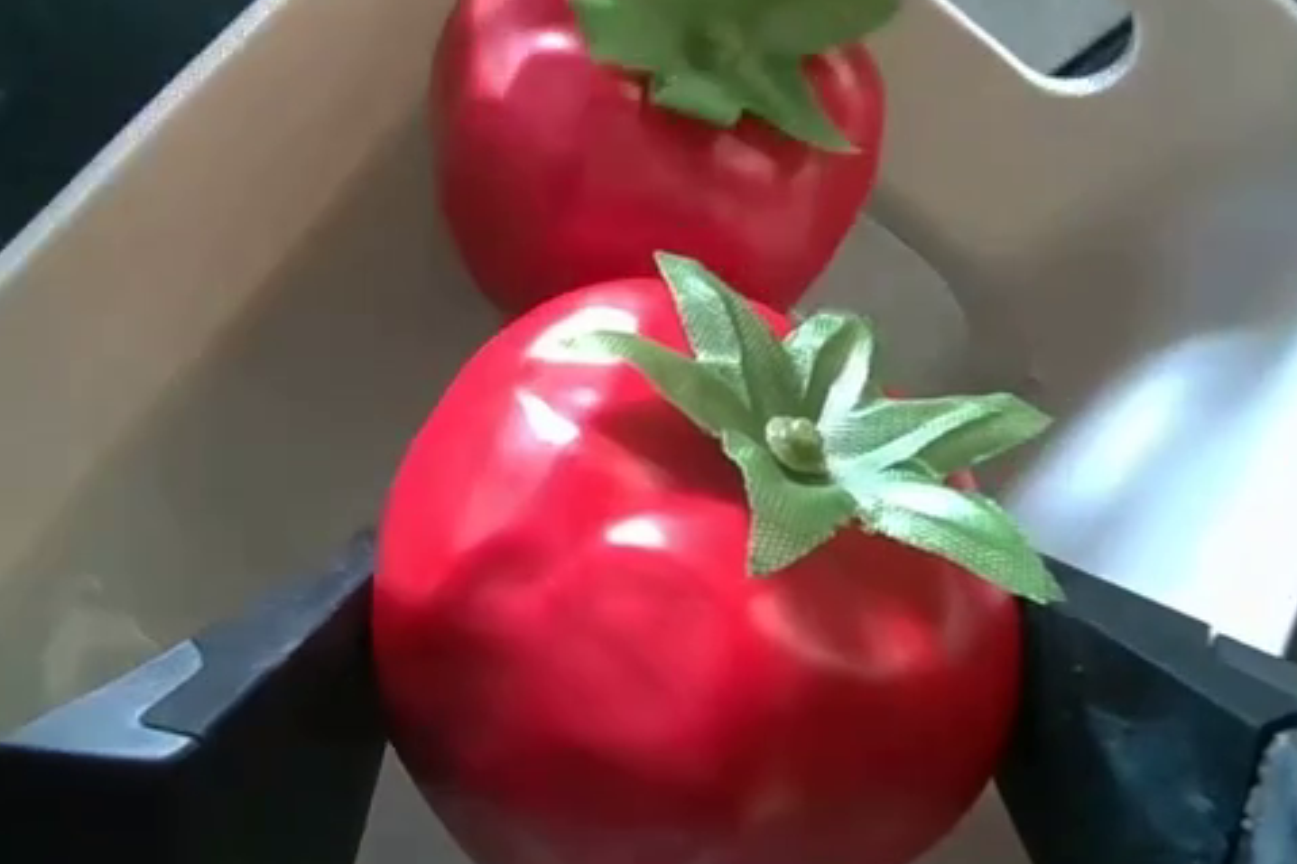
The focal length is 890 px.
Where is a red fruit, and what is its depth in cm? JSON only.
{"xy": [594, 180], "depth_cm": 11.1}
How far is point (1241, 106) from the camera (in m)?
0.119
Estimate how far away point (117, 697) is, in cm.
6.4
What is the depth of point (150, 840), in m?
0.053
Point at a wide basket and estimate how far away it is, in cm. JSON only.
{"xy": [1135, 250], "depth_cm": 13.5}
